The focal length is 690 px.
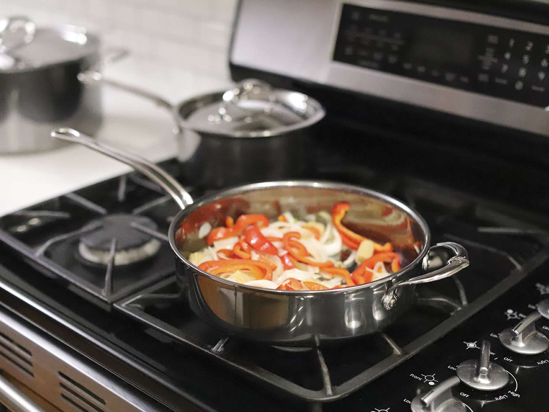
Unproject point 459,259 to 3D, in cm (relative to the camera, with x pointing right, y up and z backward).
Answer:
(18, -5, -68)

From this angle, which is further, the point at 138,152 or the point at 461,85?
the point at 138,152

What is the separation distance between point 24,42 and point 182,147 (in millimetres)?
489

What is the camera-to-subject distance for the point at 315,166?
120cm

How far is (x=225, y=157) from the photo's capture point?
1.02 meters

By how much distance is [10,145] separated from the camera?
1242 mm

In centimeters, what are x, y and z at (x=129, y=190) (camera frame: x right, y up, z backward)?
(-24, 3, -114)

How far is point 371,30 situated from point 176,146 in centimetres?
45

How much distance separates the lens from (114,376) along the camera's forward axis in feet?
2.32

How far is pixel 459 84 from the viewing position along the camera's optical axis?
1.00m

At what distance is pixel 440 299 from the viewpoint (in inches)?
31.3

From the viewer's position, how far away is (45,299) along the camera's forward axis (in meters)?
0.82

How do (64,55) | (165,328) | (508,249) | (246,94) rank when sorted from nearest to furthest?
(165,328) < (508,249) < (246,94) < (64,55)

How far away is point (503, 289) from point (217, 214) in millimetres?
360

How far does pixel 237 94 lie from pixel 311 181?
0.26 m

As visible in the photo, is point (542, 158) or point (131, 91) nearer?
point (542, 158)

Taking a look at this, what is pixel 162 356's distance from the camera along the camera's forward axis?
2.35ft

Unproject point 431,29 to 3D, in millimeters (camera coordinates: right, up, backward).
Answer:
(234, 263, -1021)

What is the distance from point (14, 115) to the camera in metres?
1.22

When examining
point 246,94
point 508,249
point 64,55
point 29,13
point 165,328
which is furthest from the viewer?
point 29,13

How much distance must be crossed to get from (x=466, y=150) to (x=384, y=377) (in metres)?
0.50

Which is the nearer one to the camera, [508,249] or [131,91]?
[508,249]

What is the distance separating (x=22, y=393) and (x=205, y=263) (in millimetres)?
255
